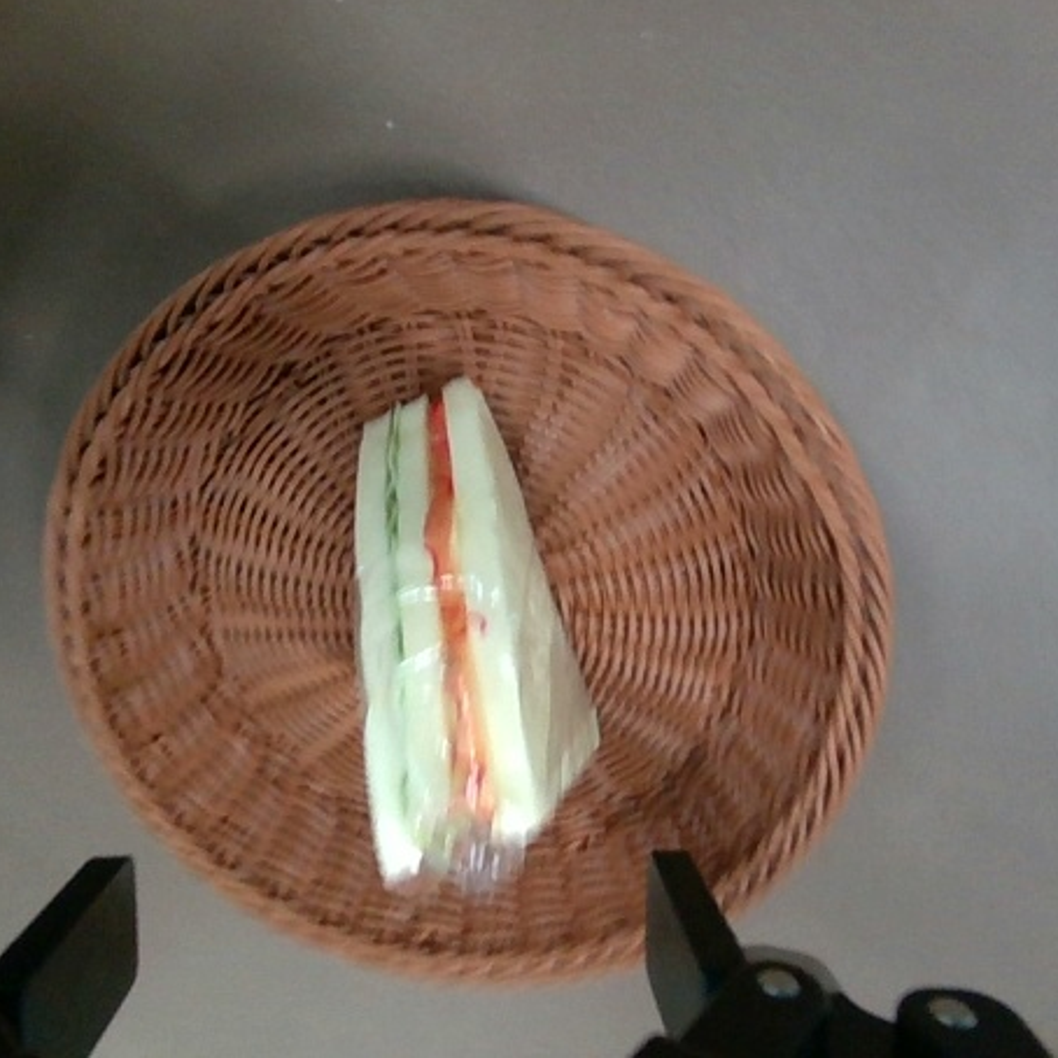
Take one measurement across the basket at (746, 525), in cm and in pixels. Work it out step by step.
Real span ≈ 28.5 cm
Edges: (115, 768), (828, 412)
Apparent span = √((828 - 115)² + (768 - 412)²) = 797 px
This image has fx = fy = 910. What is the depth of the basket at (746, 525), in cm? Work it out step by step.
Distance = focal length · real span / apparent span = 910 · 28.5 / 797 = 32.5 cm
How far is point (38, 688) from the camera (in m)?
0.400
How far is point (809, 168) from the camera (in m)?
0.304
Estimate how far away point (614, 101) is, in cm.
30.4
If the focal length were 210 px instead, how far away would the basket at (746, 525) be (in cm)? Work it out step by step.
Distance = focal length · real span / apparent span = 210 · 28.5 / 797 = 7.5 cm
